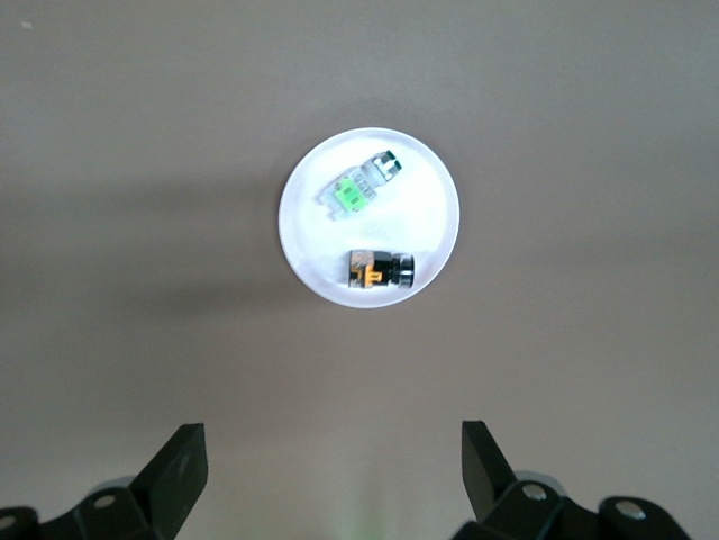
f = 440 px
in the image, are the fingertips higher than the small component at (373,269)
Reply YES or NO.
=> NO.
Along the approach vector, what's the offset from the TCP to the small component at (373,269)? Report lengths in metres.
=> 0.279
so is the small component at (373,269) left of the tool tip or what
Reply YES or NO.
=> NO.
